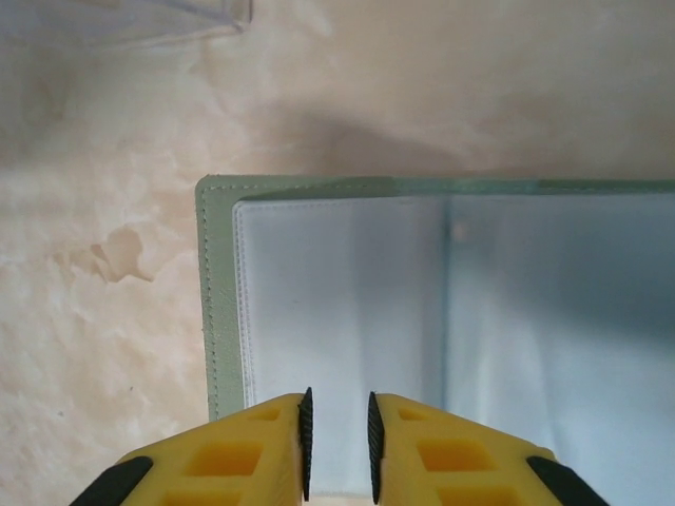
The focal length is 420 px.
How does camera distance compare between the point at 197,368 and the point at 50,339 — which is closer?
the point at 197,368

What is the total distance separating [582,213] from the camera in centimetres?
10.5

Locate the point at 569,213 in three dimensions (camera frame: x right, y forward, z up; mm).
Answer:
(60, 107, 11)

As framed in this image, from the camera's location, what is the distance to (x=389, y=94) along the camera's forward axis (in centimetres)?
13.2

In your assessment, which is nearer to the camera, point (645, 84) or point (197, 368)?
point (645, 84)

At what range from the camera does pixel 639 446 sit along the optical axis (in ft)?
0.367

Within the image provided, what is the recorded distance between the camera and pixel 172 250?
0.616 feet

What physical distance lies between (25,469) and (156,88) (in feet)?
0.947

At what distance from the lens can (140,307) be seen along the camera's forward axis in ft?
0.671

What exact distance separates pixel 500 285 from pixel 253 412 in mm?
77

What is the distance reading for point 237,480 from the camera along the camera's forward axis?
0.190ft

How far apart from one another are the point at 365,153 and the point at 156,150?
0.099 meters

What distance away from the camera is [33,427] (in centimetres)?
27.5

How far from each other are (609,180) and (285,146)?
0.338 feet

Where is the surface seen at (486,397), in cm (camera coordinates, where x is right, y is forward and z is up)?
(4.6, 12.8, -4.3)

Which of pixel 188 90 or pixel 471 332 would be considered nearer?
pixel 471 332

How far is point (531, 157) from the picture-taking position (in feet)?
0.385

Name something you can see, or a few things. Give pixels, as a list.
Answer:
- clear stand (127,21)
